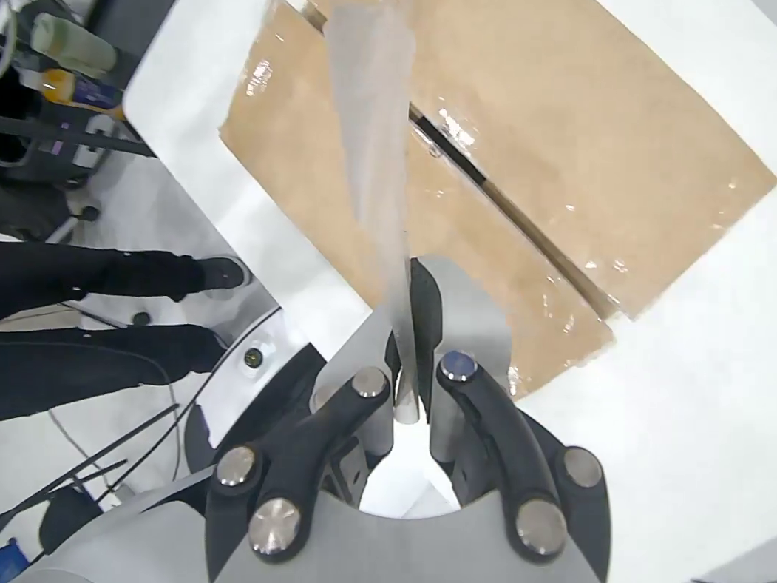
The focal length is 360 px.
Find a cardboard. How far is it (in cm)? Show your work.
Position in the image: (585, 135)
Endpoints: (458, 146), (603, 8)
Apparent size = √((603 - 458)² + (146 - 8)²) = 200 px
True size ≈ 12.0 cm
Distance from the camera = focal length · true size / apparent size = 360 · 12.0 / 200 = 21.6 cm
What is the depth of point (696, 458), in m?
0.37
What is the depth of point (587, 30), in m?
0.20
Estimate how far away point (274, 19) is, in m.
0.26
